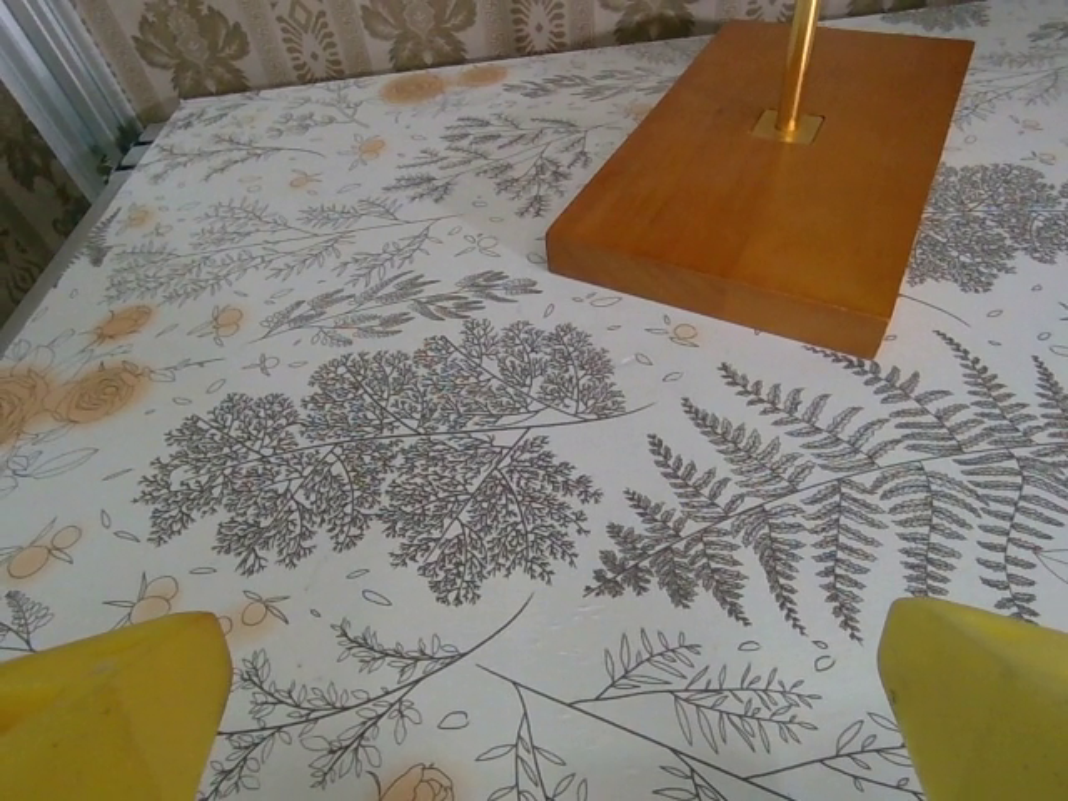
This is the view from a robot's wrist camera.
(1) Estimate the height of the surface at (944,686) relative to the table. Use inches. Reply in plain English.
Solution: Its height is 2.7 inches.
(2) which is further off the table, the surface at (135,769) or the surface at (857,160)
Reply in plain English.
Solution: The surface at (135,769) is higher.
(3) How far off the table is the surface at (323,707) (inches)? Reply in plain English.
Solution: Its height is 0.0 inches.
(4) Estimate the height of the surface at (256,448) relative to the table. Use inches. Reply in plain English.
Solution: Its height is 0.0 inches.
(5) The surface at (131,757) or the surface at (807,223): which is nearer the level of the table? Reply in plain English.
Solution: It's the surface at (807,223).
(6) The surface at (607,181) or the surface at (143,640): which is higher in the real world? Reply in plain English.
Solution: The surface at (143,640) is higher.
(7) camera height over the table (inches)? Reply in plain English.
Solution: The camera is at 6.3 inches.
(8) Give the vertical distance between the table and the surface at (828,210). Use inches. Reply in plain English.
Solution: It's 0.6 inches up.
